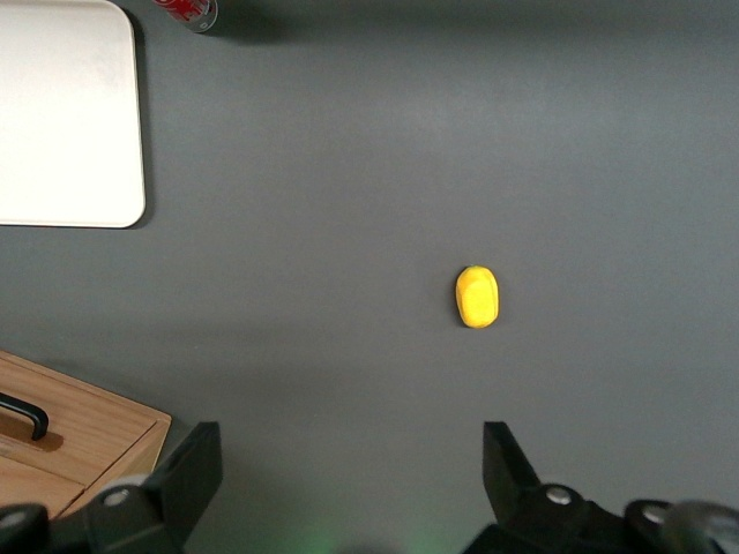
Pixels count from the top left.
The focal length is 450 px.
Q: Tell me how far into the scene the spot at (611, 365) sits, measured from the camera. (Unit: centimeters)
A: roughly 63.0 centimeters
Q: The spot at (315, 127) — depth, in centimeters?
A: roughly 55.6 centimeters
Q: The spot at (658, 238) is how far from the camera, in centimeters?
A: roughly 59.4 centimeters
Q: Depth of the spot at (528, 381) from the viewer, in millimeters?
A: roughly 633 millimeters
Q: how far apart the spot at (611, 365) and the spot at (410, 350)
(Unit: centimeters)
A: roughly 28.8 centimeters
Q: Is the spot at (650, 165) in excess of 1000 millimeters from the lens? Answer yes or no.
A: no
